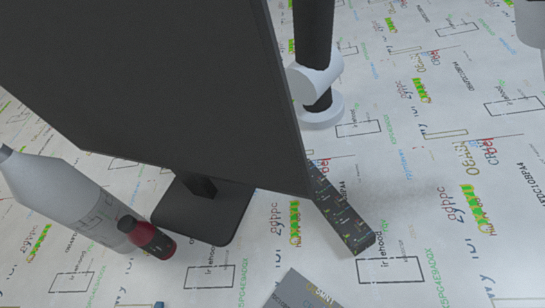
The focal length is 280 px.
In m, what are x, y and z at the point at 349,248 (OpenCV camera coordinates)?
(0.133, 0.163, 0.482)

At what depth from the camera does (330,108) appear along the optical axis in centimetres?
66.7

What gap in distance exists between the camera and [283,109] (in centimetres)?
27.7

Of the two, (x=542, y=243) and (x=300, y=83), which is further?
(x=300, y=83)

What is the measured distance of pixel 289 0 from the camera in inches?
45.61

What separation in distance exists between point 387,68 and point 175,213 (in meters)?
0.657

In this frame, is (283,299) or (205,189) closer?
(283,299)

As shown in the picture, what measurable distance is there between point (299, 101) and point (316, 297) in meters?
0.402

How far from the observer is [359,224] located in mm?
473

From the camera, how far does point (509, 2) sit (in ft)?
2.609

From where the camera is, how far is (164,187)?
0.690 meters

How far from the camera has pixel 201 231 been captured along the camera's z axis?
1.889 feet

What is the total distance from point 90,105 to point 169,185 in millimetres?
291

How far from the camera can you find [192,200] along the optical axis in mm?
631

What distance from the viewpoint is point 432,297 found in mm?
418

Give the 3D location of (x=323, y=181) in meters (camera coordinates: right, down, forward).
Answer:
(0.100, 0.055, 0.542)

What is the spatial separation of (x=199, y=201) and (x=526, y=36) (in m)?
0.584

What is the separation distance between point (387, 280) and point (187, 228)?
395mm

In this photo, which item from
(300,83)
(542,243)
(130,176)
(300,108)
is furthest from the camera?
(130,176)

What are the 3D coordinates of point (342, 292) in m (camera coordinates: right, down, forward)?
(0.114, 0.225, 0.452)

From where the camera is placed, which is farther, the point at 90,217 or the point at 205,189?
the point at 205,189

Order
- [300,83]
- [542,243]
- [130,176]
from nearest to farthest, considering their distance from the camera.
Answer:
1. [542,243]
2. [300,83]
3. [130,176]

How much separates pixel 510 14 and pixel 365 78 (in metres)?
0.442
